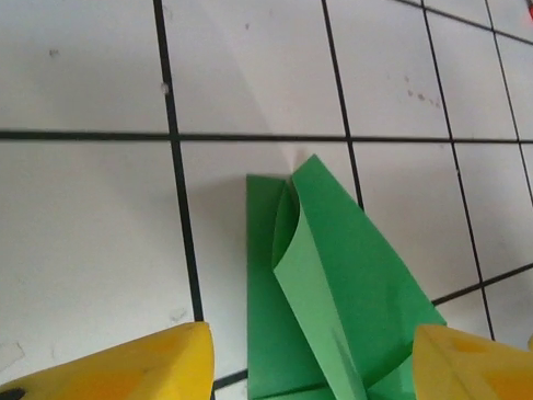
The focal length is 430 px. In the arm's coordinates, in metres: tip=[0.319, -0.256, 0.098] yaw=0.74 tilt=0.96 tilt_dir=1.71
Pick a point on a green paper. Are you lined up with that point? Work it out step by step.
Green paper: pixel (303, 332)
Where the gripper would land if lowered vertically: (162, 331)
Offset right in the image ≈ 0.065 m
Offset up in the image ≈ -0.003 m
Image right, in the arm's axes = (cos(yaw), sin(yaw)) = (cos(0.74), sin(0.74)) = (0.738, 0.674)
Image up, in the arm's axes = (-sin(yaw), cos(yaw)) = (-0.674, 0.738)
Move = offset right · image right + offset up · image up = 0.065 · (0.738, 0.674) + (-0.003) · (-0.674, 0.738) = (0.050, 0.042) m
Target = tip + move = (0.319, -0.256) + (0.050, 0.042) = (0.369, -0.214) m
Distance to move = √(0.050² + 0.042²) = 0.065 m
Lined up (within 0.02 m)? 0.065 ≥ 0.02, so no
